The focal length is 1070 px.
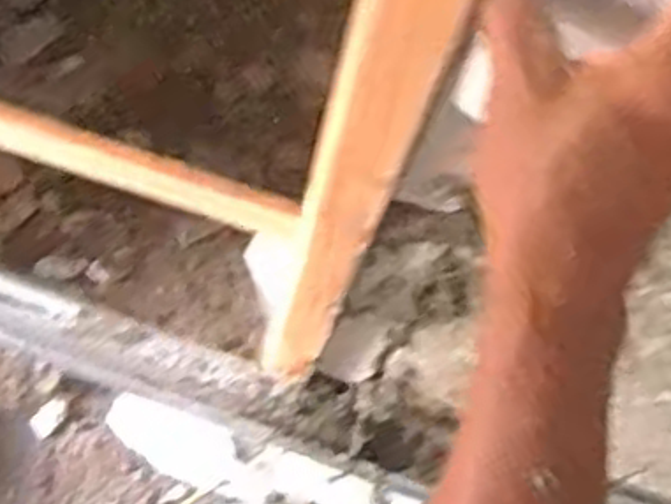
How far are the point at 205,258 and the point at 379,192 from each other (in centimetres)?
82.8

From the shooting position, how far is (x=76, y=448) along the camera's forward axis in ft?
4.56

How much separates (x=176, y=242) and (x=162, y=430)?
0.872 ft

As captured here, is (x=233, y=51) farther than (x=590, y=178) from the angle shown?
Yes

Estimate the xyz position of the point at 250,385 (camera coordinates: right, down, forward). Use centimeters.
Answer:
(-9.1, 14.1, 113.2)

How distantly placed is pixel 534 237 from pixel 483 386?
56mm

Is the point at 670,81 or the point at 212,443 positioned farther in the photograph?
the point at 212,443

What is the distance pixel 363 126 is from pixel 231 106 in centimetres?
105.7

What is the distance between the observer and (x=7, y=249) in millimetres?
1493

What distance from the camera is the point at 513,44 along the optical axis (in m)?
0.39

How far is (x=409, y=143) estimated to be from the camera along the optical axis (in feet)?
2.14

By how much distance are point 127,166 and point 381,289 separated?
13.41 inches

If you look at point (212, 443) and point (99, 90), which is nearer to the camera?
point (212, 443)

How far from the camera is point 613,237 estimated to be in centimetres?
38.1

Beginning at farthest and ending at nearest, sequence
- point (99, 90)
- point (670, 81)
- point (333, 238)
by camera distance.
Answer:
1. point (99, 90)
2. point (333, 238)
3. point (670, 81)

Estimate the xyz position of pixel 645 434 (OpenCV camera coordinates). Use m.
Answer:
(0.273, 0.163, 1.003)

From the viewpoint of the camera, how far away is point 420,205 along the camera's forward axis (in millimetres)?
727

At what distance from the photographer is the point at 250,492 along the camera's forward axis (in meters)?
1.33

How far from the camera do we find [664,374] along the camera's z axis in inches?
34.47

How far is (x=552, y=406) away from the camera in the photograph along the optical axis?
390 millimetres

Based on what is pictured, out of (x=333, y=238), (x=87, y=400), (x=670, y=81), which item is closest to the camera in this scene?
(x=670, y=81)

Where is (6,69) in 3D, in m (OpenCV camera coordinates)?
(-0.517, -0.287, 1.624)

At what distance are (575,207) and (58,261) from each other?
3.971ft
